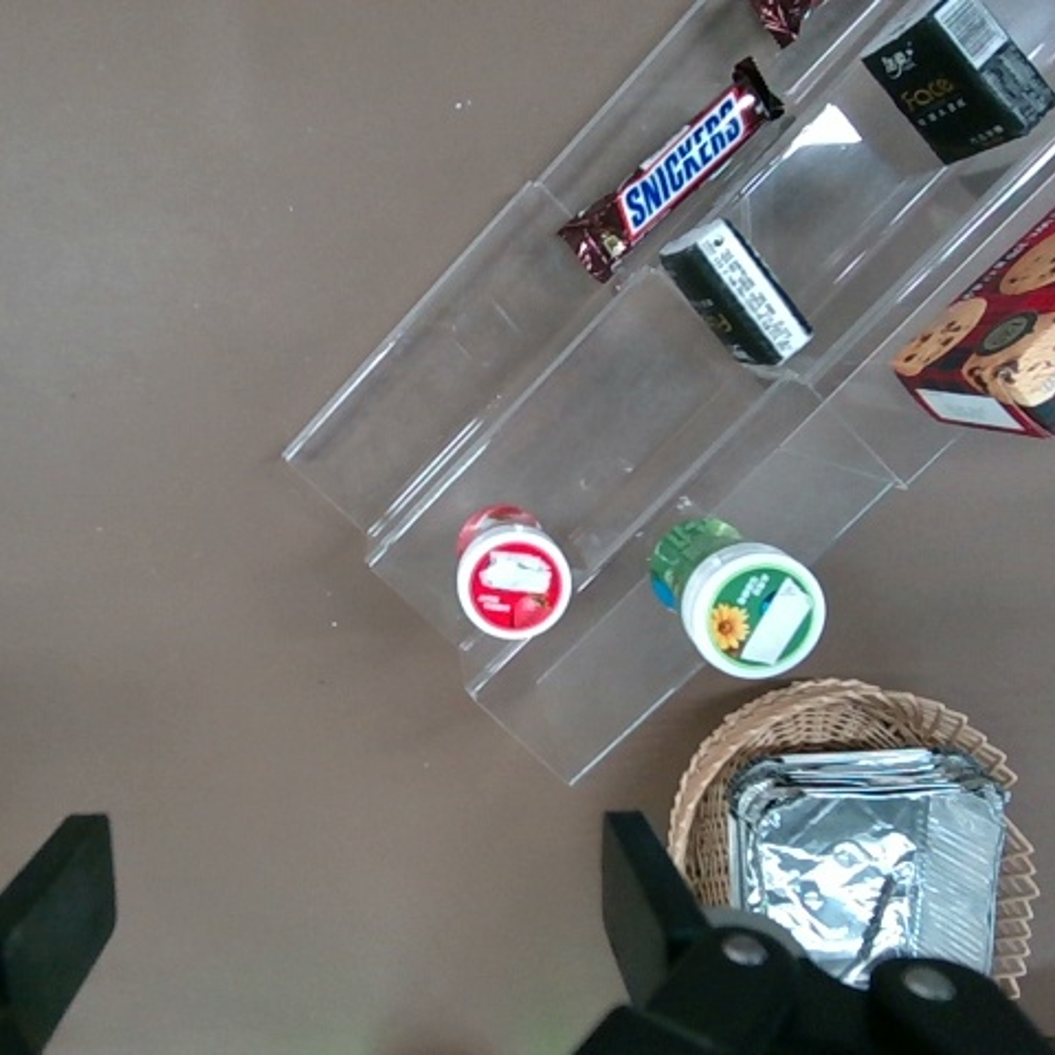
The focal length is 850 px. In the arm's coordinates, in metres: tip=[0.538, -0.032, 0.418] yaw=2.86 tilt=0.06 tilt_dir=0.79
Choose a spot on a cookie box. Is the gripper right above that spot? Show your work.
Cookie box: at (1012, 361)
Spot straight below the gripper: (422, 491)
Error right in the image ≈ 0.235 m
Error up in the image ≈ 0.079 m
Image right, in the arm's axes = (cos(yaw), sin(yaw)) = (cos(2.86), sin(2.86)) = (-0.961, 0.278)
Image up, in the arm's axes = (-sin(yaw), cos(yaw)) = (-0.278, -0.961)
Move = error right · image right + error up · image up = 0.235 · (-0.961, 0.278) + 0.079 · (-0.278, -0.961) = (-0.248, -0.011) m
Goal = tip + move = (0.538, -0.032) + (-0.248, -0.011) = (0.290, -0.043) m
Length of the move = √((-0.248)² + (-0.011)²) = 0.248 m
Lined up (within 0.02 m)? 0.248 ≥ 0.02, so no
